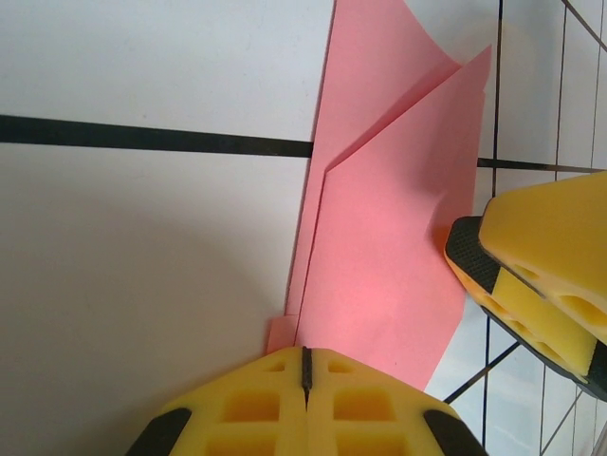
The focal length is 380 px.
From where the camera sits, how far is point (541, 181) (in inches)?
8.69

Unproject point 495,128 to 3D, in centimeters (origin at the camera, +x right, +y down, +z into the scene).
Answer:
(8.9, -4.7, 17.1)

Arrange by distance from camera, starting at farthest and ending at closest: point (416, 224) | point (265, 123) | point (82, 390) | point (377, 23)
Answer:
point (416, 224)
point (377, 23)
point (265, 123)
point (82, 390)

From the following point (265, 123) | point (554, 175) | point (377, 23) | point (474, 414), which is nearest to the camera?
point (265, 123)

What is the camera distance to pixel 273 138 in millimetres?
87

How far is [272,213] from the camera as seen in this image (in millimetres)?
89

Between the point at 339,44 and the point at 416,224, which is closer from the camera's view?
the point at 339,44

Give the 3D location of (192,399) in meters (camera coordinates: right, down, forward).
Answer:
(-0.020, 0.031, 0.069)

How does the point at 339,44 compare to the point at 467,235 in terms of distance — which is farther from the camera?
the point at 467,235

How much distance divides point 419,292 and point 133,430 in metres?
0.101

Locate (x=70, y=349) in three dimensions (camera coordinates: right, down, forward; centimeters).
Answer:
(-3.9, 2.0, 6.2)

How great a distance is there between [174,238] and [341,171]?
5.0 centimetres

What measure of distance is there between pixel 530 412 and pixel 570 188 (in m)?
0.218

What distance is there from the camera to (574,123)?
261 mm

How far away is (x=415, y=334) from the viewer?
13.7 centimetres

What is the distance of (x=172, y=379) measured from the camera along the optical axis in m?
0.075

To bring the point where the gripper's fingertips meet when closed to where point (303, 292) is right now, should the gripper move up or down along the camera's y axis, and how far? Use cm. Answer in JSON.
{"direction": "up", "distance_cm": 1.8}

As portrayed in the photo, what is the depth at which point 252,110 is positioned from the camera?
0.272 feet

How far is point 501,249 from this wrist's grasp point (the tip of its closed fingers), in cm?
5.7

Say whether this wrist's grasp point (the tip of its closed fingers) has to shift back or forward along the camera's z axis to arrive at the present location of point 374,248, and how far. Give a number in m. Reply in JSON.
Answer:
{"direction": "forward", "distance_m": 0.022}

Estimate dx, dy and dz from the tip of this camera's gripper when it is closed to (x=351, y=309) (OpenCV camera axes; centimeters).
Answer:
(1.3, -1.1, 1.6)

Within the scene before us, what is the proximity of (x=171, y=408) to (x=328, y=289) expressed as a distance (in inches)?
1.98

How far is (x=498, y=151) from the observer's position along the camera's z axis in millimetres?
176

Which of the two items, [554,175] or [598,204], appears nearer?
[598,204]

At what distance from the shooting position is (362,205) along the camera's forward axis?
0.110m

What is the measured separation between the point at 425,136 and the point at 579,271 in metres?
0.068

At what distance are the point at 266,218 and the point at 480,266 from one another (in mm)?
85
